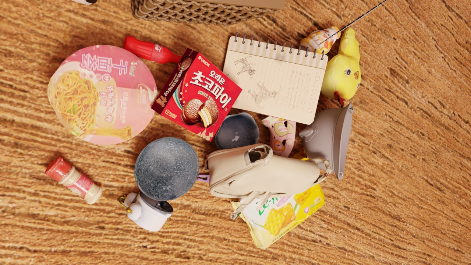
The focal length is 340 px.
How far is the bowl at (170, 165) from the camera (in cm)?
72.0
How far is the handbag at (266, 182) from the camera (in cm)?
71.4
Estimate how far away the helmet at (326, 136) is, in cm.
83.6
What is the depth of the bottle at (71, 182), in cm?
65.5
